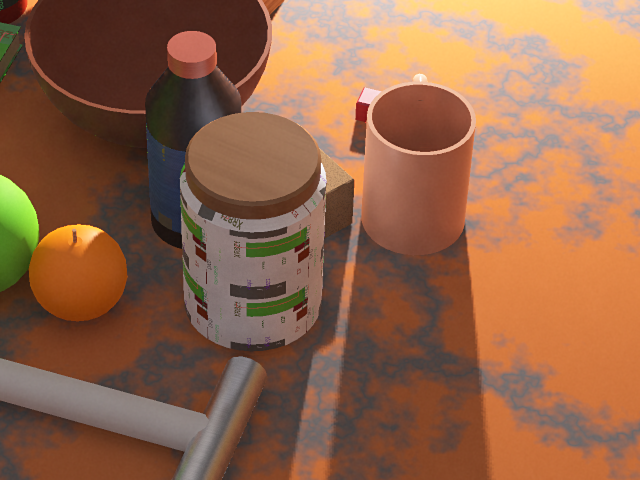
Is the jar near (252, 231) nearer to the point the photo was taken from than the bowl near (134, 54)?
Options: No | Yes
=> Yes
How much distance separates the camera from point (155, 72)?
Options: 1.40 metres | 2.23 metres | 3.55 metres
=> 1.40 metres
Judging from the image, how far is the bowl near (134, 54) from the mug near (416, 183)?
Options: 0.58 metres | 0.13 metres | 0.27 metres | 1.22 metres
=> 0.27 metres
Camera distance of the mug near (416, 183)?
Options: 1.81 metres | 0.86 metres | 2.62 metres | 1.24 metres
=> 1.24 metres
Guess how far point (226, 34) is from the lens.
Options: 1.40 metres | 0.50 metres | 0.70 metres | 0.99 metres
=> 1.40 metres
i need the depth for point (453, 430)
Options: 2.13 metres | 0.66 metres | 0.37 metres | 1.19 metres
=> 1.19 metres
